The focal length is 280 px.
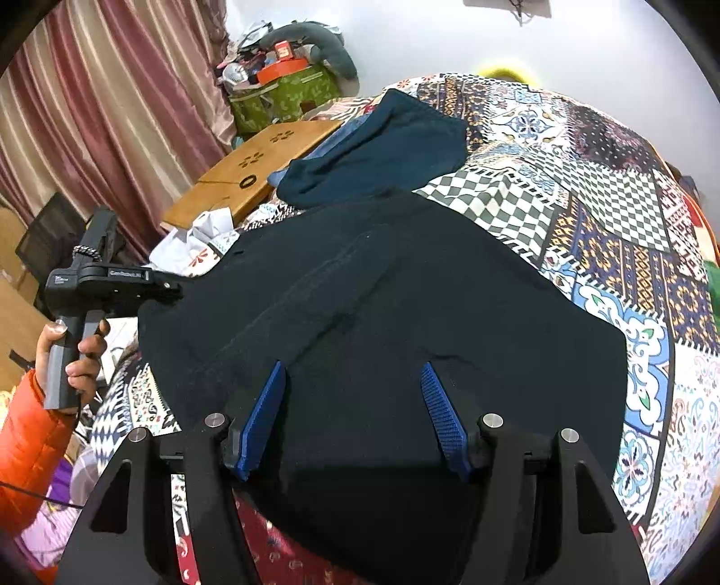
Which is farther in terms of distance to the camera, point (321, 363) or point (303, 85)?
point (303, 85)

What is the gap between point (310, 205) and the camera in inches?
15.41

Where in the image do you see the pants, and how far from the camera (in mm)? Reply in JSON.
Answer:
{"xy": [382, 323], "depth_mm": 151}

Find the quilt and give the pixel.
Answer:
(630, 215)

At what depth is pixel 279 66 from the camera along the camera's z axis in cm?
100.9

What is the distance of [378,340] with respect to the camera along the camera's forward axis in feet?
0.473

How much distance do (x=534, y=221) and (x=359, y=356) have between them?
9.19 inches

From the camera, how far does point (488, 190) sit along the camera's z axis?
24.7 cm

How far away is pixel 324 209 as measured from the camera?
24.8 cm

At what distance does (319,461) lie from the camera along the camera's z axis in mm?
103

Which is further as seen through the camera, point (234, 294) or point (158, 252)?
point (158, 252)

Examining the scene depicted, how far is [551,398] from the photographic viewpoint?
113 millimetres

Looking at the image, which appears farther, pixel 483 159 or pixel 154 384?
pixel 483 159

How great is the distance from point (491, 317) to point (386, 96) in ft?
1.605

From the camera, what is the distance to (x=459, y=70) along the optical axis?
3.113 feet

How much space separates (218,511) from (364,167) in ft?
1.438

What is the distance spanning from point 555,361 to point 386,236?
0.468 feet

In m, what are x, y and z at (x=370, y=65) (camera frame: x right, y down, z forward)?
(0.094, -1.313, 1.157)

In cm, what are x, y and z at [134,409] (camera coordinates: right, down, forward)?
(-15.4, 7.8, 13.9)
